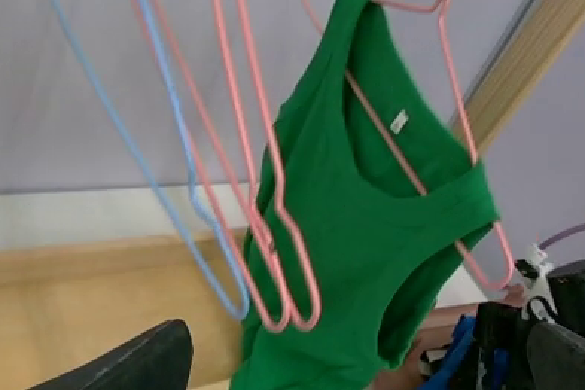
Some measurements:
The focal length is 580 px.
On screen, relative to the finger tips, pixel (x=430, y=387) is lower.
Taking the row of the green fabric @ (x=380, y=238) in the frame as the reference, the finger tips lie below it.
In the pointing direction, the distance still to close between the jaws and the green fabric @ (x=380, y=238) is 273 millimeters.
